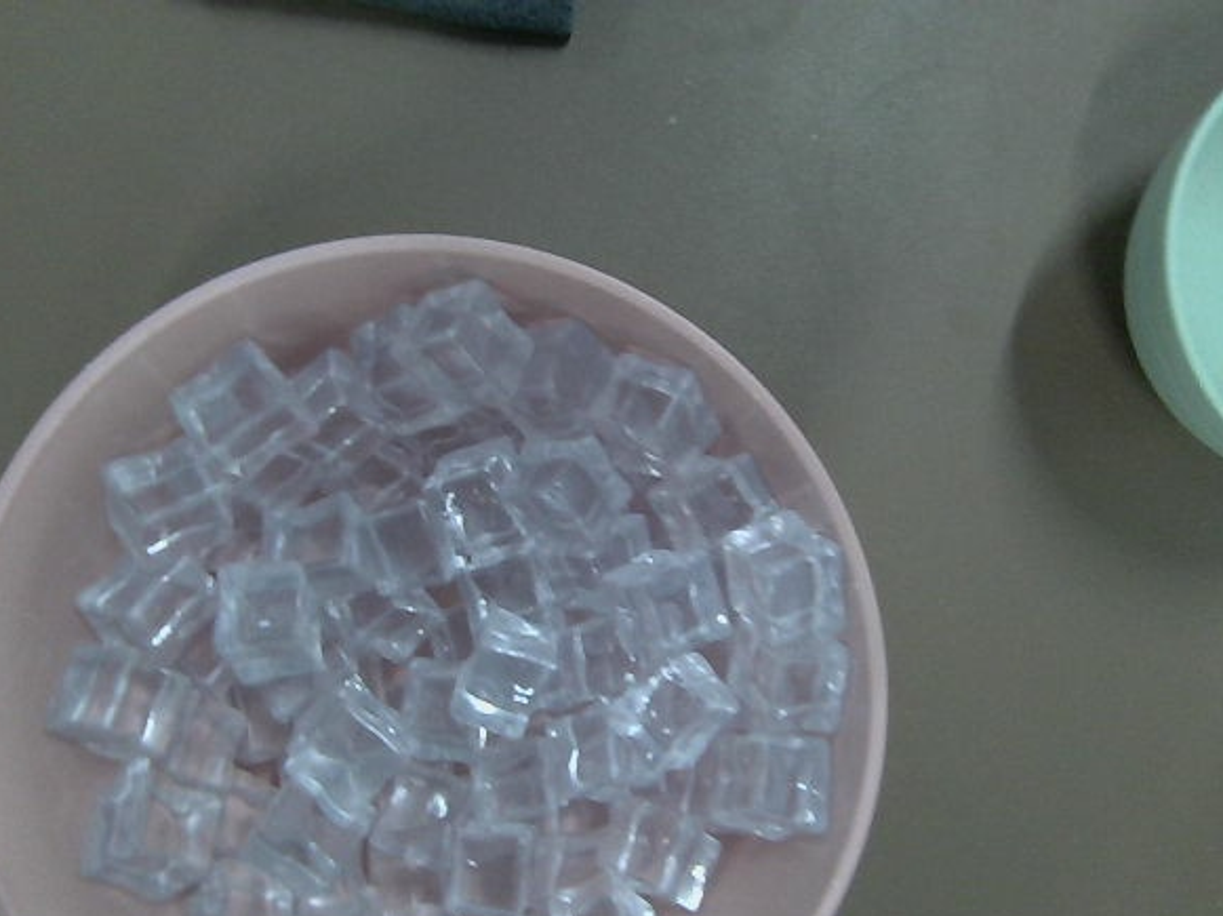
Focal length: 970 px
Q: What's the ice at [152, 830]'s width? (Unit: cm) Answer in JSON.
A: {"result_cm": 2.9}
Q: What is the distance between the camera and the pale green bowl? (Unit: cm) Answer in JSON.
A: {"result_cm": 31.8}
